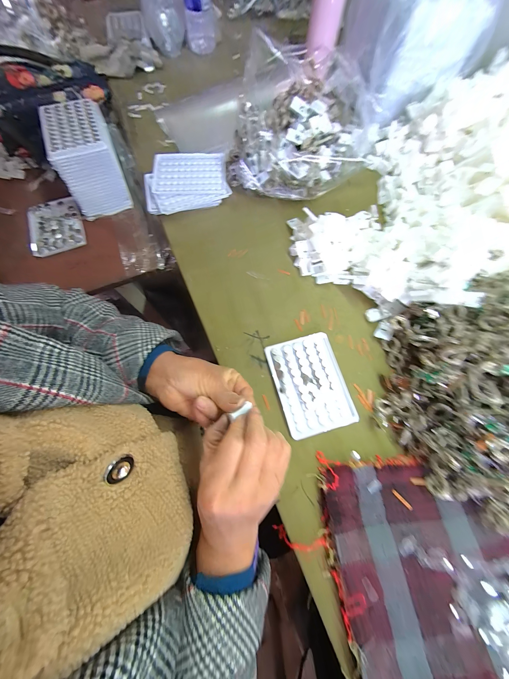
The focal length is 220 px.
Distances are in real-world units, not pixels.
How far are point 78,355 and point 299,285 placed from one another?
12.04 inches

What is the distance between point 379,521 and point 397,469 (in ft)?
0.20

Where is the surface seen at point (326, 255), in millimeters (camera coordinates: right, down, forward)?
(117, -136, 361)

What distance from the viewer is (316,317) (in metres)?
0.35

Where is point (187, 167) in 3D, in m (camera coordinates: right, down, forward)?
(-0.124, -0.316, 0.409)

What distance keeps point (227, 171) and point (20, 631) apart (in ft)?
1.85

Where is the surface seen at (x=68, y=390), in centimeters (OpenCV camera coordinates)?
(-15.2, 4.2, 18.2)

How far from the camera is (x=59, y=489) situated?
0.517 feet

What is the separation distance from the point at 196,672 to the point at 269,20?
49.41 inches

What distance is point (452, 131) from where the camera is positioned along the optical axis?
0.38 meters

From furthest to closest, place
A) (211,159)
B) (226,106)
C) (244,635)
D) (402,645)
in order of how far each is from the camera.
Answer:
(226,106)
(211,159)
(402,645)
(244,635)

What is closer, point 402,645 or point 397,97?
point 402,645

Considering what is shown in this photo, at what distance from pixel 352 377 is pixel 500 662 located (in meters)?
0.30

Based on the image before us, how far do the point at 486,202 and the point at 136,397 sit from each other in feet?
1.85

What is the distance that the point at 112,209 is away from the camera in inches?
17.52

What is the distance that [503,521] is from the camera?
0.24 meters

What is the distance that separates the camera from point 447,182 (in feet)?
1.26

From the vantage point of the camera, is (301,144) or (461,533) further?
(301,144)

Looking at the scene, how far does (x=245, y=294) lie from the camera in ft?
1.18

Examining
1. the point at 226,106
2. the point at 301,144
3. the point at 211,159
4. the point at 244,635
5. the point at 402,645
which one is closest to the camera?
the point at 244,635

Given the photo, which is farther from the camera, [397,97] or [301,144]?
[397,97]

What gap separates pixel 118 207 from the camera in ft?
1.47

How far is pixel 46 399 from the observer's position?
167 millimetres
